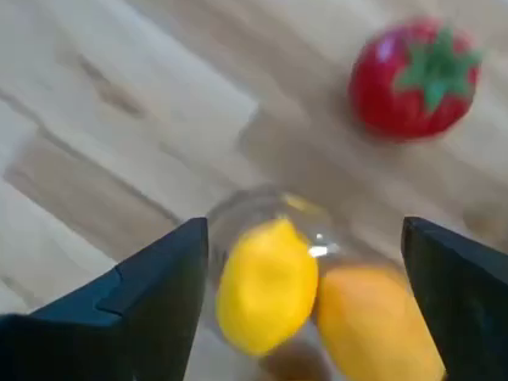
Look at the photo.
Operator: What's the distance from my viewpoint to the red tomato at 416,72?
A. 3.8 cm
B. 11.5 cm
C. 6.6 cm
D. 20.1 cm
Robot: D.
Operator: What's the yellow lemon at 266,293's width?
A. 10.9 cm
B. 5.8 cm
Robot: B.
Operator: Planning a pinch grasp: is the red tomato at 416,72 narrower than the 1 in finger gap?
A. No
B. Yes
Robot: A.
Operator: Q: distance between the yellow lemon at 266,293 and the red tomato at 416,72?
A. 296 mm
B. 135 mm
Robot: B.
